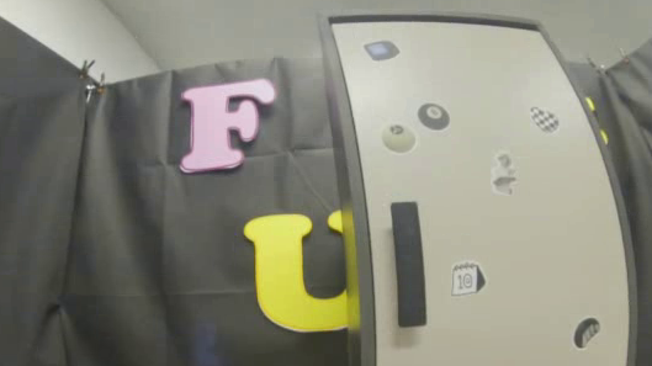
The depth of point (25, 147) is 92.4 cm.
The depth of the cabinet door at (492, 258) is 42.9 cm.
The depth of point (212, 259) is 99.2 cm.
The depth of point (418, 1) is 278.0 cm.
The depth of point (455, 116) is 49.6 cm.
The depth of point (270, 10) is 286.4 cm.
